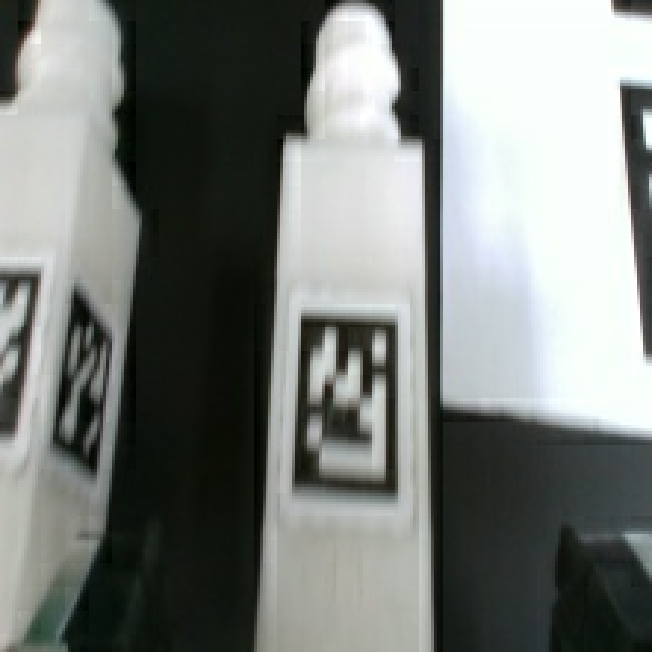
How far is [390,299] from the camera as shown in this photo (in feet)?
0.31

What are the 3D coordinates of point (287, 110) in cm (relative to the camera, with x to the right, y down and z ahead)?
(-1.2, -3.7, 14.2)

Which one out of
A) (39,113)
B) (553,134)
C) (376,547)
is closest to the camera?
(376,547)

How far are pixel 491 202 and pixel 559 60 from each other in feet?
0.12

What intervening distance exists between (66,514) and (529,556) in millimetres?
106

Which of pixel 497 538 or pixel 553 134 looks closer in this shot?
pixel 497 538

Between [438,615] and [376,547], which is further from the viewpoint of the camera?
[438,615]

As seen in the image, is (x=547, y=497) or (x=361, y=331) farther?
(x=547, y=497)

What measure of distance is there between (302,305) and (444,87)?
0.236 ft

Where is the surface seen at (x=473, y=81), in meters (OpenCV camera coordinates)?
(0.045, -0.042, 0.141)

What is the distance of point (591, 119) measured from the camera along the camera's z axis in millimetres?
137

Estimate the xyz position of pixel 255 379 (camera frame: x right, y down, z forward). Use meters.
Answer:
(-0.019, 0.008, 0.124)

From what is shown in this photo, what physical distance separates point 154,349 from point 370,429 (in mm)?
66

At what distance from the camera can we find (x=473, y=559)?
0.11 metres

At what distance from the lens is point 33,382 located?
0.307ft

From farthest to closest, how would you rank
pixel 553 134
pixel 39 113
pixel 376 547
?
1. pixel 553 134
2. pixel 39 113
3. pixel 376 547

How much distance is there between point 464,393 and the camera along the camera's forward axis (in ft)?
0.40

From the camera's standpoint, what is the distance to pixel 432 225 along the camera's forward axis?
0.13m

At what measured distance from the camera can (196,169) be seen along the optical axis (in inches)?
5.44

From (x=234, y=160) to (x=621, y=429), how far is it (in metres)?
0.11

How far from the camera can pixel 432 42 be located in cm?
14.5

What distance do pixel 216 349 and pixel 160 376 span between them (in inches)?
0.60

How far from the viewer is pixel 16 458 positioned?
90 millimetres
